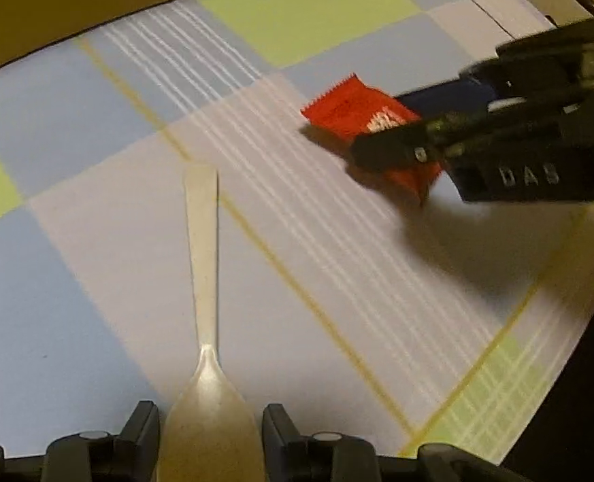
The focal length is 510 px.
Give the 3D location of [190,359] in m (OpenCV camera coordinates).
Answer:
(-0.038, 0.042, 0.177)

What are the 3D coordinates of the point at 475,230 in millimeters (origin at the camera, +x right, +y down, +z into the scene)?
(90, -7, 243)

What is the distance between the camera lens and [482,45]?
328 millimetres

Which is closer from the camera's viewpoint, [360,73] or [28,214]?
[28,214]

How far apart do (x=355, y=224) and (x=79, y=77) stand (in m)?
0.146

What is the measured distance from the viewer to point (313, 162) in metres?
0.231

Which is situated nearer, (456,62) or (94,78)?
(94,78)

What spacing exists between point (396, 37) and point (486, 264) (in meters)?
0.154

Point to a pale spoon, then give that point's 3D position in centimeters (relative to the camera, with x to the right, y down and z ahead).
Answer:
[209,403], at (-2.7, 5.1, 15.3)

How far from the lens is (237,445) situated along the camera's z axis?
14.7 cm

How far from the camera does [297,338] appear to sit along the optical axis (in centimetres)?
19.2

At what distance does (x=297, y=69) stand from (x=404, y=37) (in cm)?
9.1

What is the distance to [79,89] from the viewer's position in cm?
21.5

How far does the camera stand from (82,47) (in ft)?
0.750

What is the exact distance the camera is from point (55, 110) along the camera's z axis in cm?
20.6

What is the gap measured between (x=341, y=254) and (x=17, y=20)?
0.612ft

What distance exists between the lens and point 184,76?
234mm
